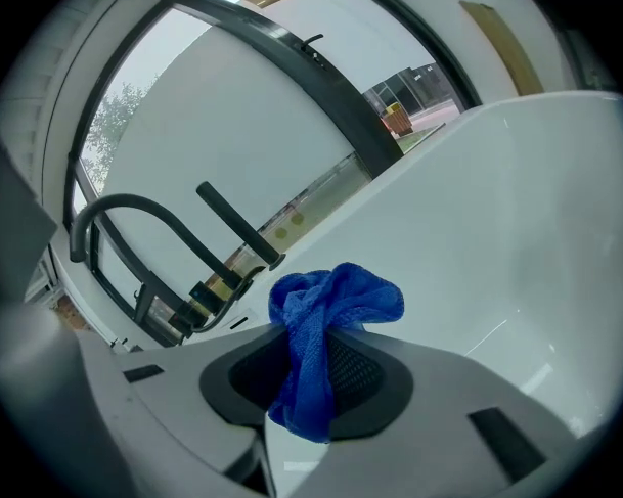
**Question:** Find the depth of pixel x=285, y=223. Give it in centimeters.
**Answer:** 72.7 centimeters.

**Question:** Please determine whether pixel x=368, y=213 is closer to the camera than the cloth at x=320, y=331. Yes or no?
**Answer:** No.

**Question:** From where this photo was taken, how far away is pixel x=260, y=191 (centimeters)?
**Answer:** 64.1 centimeters.

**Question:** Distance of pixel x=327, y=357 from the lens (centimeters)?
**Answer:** 9.0 centimeters.

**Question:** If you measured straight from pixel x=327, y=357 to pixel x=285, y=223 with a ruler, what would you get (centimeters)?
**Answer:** 68.0 centimeters.

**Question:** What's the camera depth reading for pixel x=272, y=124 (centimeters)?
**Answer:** 53.2 centimeters.

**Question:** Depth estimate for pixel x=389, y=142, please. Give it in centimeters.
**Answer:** 54.2 centimeters.

